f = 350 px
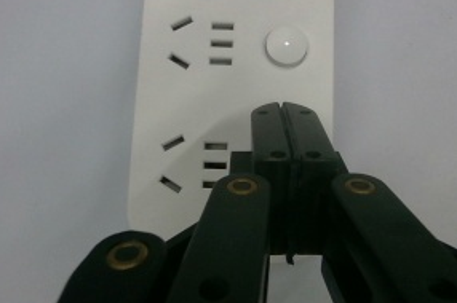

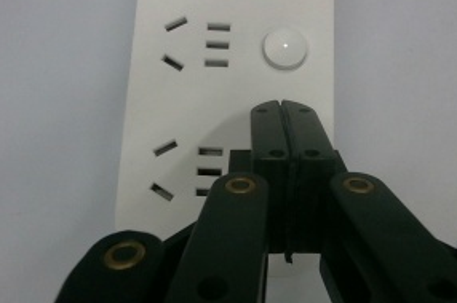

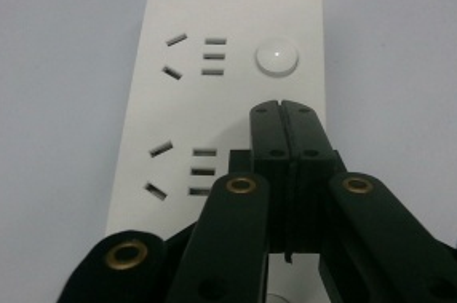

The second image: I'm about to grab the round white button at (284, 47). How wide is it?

~1.5 centimetres

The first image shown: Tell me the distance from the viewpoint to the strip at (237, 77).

~12.3 centimetres

